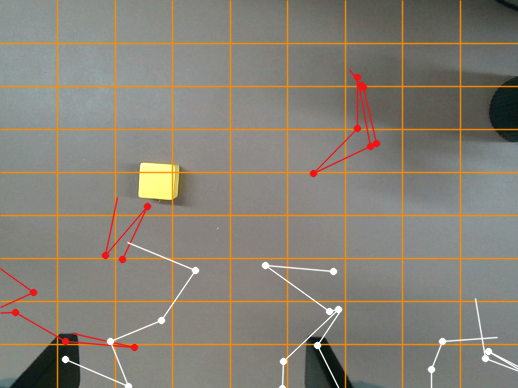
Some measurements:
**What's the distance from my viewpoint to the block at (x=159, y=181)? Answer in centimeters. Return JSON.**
{"answer_cm": 54.5}

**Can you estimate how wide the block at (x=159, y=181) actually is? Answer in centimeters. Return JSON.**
{"answer_cm": 6.0}

